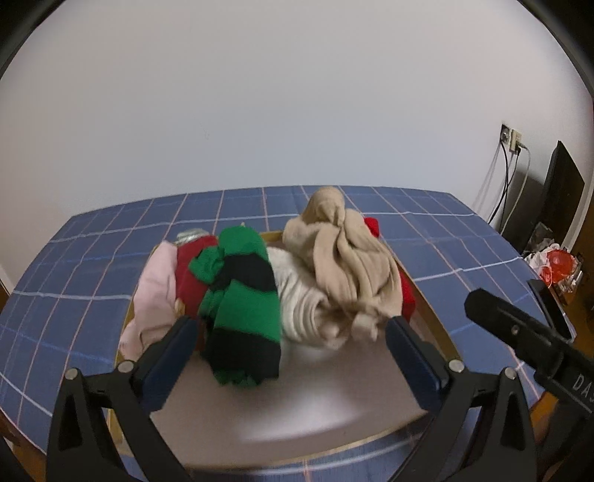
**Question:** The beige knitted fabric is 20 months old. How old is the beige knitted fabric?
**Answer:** The beige knitted fabric is 20 months old.

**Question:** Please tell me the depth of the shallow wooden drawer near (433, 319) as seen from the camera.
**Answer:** approx. 19.7 cm

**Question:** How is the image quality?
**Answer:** The image is evenly lit but slightly soft, with dark corners.

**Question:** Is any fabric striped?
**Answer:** Yes, green and black.

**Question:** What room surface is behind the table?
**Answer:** Wall

